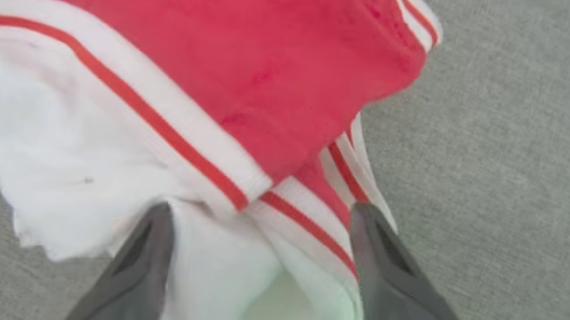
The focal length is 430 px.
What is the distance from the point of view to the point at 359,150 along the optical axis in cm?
16.1

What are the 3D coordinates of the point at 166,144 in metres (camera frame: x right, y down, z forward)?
(-0.030, -0.004, 0.108)

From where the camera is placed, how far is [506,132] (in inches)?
7.44

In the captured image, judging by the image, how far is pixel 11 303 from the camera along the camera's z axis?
0.162m

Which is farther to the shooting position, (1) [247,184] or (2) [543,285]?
(2) [543,285]

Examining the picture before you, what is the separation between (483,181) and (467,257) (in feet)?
0.104

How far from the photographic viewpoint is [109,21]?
112 millimetres

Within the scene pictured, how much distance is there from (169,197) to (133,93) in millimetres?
29

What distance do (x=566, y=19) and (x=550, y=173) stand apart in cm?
7.4

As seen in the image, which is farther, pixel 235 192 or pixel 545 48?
pixel 545 48

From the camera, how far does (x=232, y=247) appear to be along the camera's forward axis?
107 mm

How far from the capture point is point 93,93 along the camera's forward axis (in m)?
0.113

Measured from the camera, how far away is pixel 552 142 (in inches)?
7.54

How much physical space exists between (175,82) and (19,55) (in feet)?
0.167

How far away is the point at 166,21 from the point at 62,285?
0.377ft

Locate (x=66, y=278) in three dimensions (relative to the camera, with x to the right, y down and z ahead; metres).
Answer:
(-0.085, 0.046, 0.164)

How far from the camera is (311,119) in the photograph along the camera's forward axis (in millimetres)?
110

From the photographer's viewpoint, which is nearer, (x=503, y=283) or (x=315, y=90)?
(x=315, y=90)

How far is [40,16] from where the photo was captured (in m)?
0.115

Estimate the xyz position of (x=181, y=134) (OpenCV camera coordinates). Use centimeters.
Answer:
(-2.6, -0.6, 10.8)

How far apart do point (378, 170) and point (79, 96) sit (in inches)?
4.55
